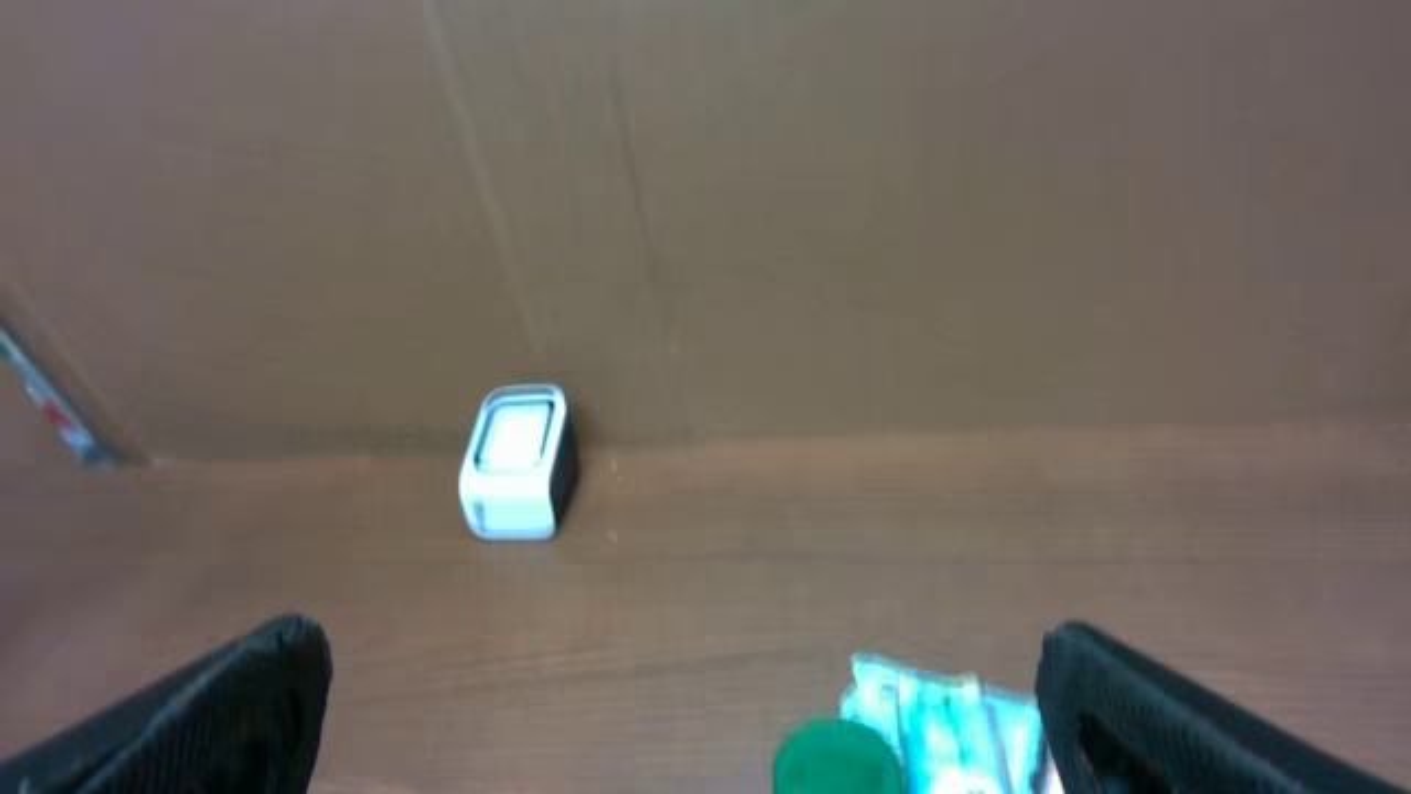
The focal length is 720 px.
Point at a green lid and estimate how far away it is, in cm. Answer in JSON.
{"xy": [834, 759], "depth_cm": 36.7}
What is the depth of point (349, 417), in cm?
82.9
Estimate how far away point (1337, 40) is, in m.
0.473
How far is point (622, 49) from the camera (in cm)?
55.0
